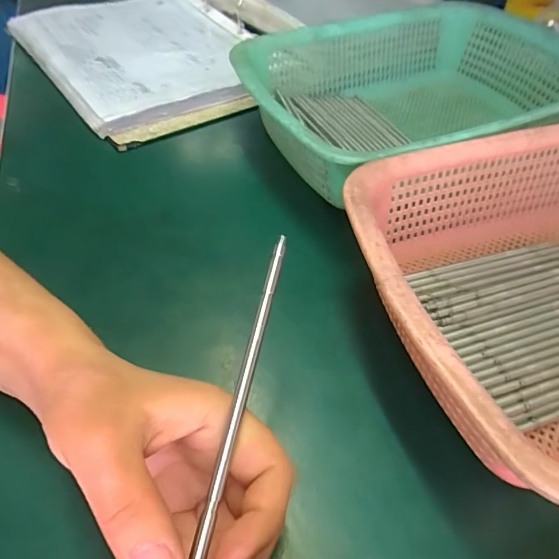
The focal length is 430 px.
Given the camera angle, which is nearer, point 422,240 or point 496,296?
point 496,296

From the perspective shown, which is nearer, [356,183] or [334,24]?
[356,183]

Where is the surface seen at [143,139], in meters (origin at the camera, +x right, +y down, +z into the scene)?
(-0.132, -0.136, 0.427)

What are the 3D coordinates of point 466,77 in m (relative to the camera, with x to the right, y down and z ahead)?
(0.211, -0.228, 0.474)

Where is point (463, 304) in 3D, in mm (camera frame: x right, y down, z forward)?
(119, 16, 271)

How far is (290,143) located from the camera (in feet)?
1.148

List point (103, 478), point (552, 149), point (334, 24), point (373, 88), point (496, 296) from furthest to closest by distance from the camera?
point (373, 88), point (334, 24), point (552, 149), point (496, 296), point (103, 478)

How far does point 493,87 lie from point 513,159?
0.204m

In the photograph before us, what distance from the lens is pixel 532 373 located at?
0.788ft

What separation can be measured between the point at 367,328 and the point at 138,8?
1.856 ft

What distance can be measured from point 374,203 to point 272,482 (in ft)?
0.595

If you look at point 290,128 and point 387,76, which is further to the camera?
point 387,76

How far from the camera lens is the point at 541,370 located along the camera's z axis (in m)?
0.242

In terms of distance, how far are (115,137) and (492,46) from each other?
0.398 metres

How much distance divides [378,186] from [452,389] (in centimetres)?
14.6

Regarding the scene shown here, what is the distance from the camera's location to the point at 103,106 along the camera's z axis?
0.423 meters

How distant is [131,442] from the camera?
0.517ft

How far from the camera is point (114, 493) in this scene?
0.470 feet

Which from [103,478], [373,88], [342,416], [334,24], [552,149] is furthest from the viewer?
[373,88]

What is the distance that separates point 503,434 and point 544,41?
1.352 feet

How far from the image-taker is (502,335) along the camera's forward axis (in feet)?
0.854

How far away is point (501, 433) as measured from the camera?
161mm

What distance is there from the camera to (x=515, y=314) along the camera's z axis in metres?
0.270
